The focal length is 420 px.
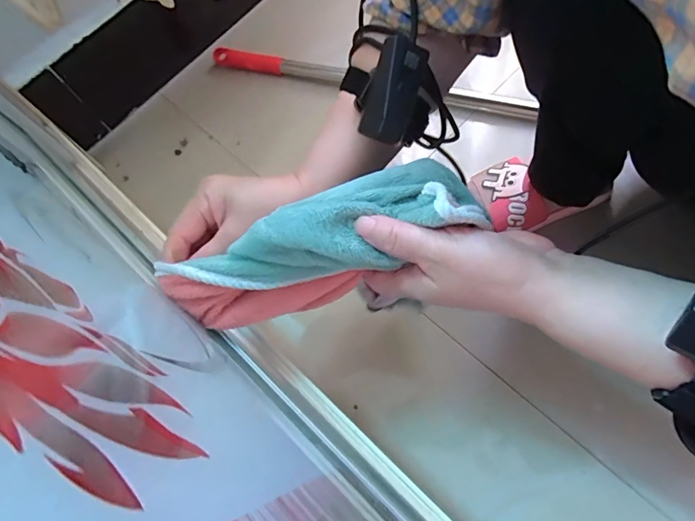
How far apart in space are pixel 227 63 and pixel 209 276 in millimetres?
539

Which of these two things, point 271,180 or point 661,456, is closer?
point 271,180

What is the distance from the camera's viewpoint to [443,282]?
0.249 meters

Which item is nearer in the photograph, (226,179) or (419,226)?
(419,226)

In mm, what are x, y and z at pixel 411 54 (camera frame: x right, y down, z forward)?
(45, -144, 290)

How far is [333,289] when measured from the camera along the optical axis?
330 millimetres

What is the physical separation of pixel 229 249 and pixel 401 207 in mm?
131

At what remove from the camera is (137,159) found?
26.26 inches

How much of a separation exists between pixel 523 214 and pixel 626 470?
32.0 cm

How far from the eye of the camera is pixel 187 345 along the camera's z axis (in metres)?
0.323

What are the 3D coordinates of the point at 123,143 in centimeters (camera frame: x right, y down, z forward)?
(-34.5, -18.1, 68.0)

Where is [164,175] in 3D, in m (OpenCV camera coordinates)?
(-0.274, -0.128, 0.658)

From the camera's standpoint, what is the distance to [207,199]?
32.6 centimetres

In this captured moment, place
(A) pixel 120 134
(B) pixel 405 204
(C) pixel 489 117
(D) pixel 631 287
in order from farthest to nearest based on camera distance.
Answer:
(A) pixel 120 134 > (C) pixel 489 117 > (B) pixel 405 204 > (D) pixel 631 287

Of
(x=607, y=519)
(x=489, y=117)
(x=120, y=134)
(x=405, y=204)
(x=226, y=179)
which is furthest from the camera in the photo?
(x=120, y=134)

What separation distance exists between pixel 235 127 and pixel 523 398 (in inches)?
22.11

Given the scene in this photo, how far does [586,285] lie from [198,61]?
0.728m

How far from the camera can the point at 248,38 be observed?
78.6 cm

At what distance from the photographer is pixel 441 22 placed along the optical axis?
0.293 meters

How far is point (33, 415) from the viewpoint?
0.301 feet

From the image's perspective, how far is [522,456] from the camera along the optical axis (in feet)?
1.557

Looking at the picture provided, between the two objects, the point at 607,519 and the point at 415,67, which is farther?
the point at 607,519

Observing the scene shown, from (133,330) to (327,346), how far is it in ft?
0.792
